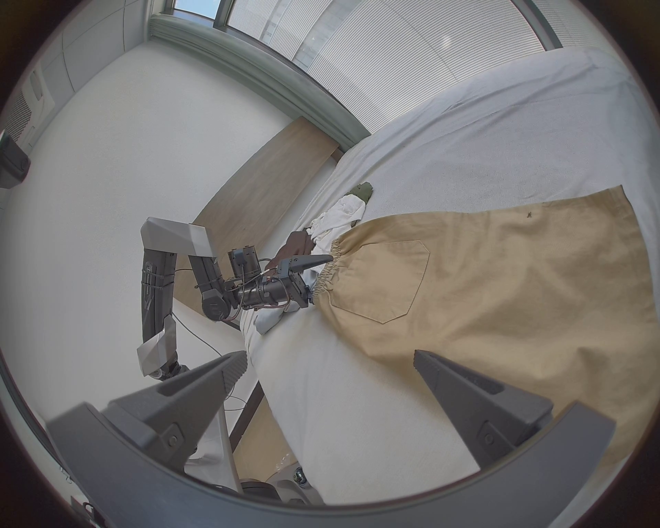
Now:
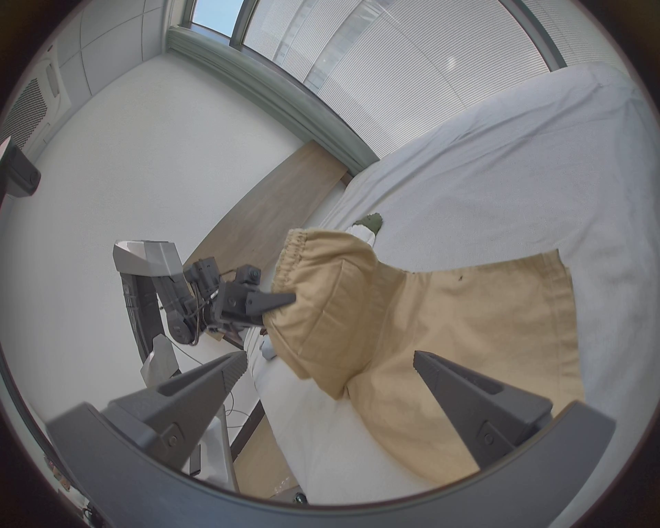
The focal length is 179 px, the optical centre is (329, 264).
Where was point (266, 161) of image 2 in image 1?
[254, 139]
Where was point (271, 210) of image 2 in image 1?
[261, 188]
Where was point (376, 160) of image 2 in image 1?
[368, 135]
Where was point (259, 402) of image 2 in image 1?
[258, 383]
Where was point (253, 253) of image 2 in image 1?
[244, 232]
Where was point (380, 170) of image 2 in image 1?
[371, 143]
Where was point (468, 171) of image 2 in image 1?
[459, 137]
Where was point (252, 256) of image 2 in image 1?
[244, 235]
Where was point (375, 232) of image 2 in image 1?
[366, 201]
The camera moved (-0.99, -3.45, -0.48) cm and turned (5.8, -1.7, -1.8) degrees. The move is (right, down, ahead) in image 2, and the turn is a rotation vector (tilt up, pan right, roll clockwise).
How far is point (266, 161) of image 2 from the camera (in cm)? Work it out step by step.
Same point in image 1: (254, 139)
Lens distortion: too large to triangulate
Estimated depth ≈ 112.2 cm
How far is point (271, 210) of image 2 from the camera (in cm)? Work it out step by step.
Same point in image 1: (261, 188)
Lens distortion: small
With the camera's turn undone = (261, 188) rotated by (-5.8, 1.7, 1.8) degrees = (271, 207)
Shift in y = 207 − 210 = -3 px, too small to triangulate
Estimated depth ≈ 104.4 cm
